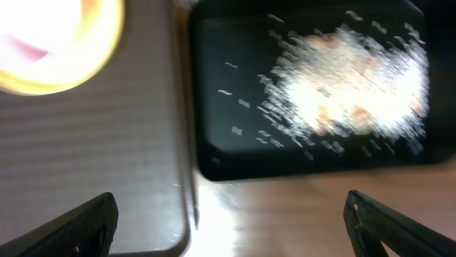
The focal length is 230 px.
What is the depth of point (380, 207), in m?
0.076
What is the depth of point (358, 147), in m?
0.269
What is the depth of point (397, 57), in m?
0.258
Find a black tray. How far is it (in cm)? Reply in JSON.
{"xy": [231, 24], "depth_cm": 26.4}
